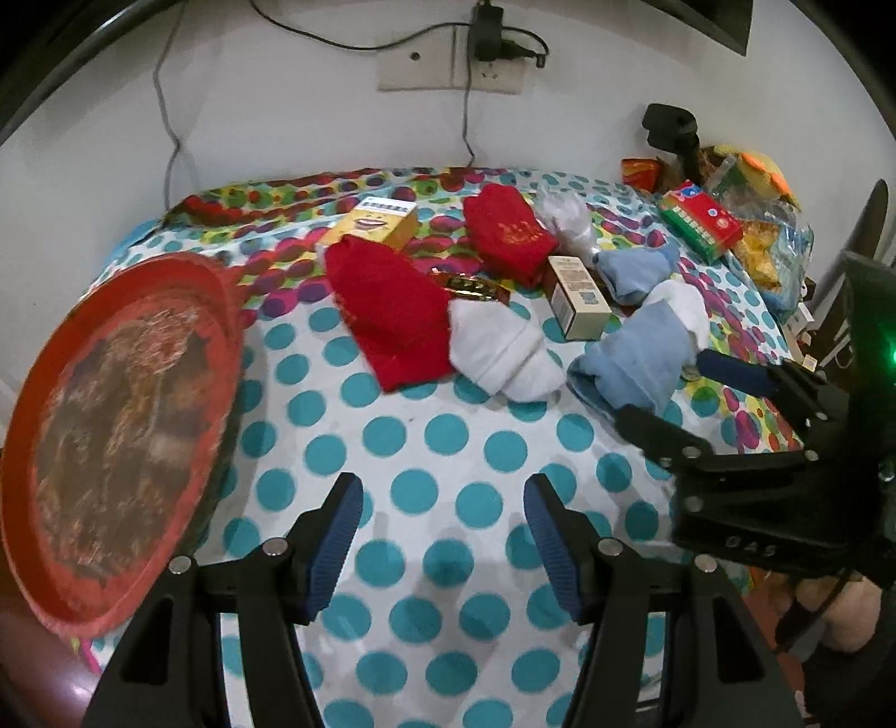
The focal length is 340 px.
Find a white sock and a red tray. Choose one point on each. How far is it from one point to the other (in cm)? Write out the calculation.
White sock: at (499, 350), depth ≈ 17.6 cm
Red tray: at (157, 428), depth ≈ 17.5 cm
Gap across the image ≈ 23.0 cm
Depth gap = 17.6 − 17.5 = 0.1 cm
Distance = √(gap across the image² + depth gap²) = √(23.0² + 0.1²) = 23.0 cm
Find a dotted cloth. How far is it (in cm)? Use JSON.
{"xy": [443, 625], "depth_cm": 13.2}
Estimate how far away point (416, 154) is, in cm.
35.5
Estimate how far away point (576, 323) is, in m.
0.21
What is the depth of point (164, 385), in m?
0.19
